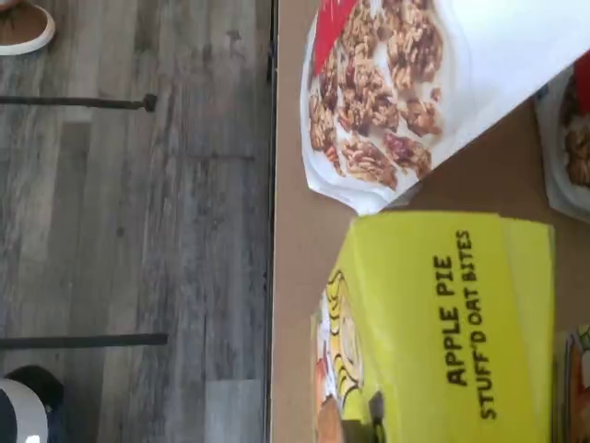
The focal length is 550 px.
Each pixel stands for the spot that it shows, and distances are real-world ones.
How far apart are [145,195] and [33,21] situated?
41.4cm

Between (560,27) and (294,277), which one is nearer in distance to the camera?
(560,27)

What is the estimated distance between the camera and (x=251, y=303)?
997 mm

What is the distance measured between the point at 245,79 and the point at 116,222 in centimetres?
38.7

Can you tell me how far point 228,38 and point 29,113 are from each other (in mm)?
421

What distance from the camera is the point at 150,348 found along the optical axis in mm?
958

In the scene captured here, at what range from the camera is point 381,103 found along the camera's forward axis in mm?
208

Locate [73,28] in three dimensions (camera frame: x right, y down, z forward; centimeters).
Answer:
(-47.1, -41.7, 114.9)

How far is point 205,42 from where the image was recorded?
1158mm

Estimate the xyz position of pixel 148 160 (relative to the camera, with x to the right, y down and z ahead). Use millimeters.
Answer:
(-295, -137, 1066)

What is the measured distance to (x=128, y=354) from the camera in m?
0.952

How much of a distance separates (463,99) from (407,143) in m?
0.038

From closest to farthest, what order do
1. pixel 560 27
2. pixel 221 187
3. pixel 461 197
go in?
pixel 560 27 → pixel 461 197 → pixel 221 187

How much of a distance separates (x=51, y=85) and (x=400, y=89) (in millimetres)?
1079

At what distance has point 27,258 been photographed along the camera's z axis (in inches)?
39.06

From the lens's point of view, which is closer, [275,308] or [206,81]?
[275,308]

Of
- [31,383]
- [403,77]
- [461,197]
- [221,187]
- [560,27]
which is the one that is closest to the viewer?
[560,27]

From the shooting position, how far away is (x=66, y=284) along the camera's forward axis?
3.223 ft

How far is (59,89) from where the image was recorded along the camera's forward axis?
43.40 inches

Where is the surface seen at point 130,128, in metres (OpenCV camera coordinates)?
(-0.335, -0.199, 1.084)

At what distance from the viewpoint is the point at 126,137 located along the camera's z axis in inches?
42.45

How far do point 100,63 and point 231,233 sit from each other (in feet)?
1.469

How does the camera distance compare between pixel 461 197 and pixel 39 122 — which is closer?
pixel 461 197
